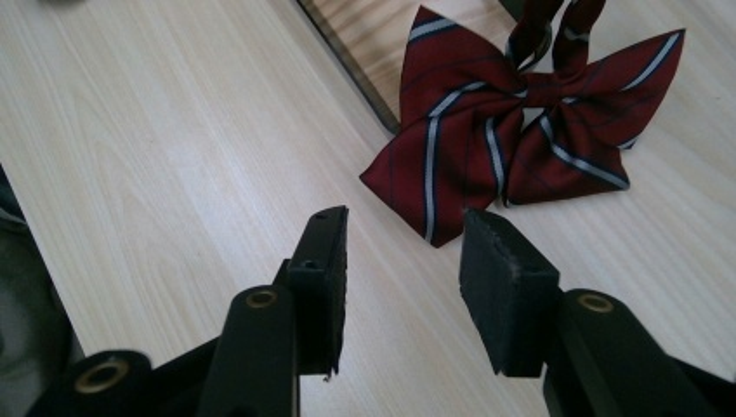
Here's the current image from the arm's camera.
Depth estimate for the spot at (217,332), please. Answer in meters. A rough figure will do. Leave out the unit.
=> 0.22
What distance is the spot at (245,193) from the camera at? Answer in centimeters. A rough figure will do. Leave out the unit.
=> 23
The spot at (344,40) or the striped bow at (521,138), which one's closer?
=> striped bow at (521,138)
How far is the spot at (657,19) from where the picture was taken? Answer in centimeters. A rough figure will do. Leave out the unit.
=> 21
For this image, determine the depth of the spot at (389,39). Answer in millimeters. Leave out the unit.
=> 221
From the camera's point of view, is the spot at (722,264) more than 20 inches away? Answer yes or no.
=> No
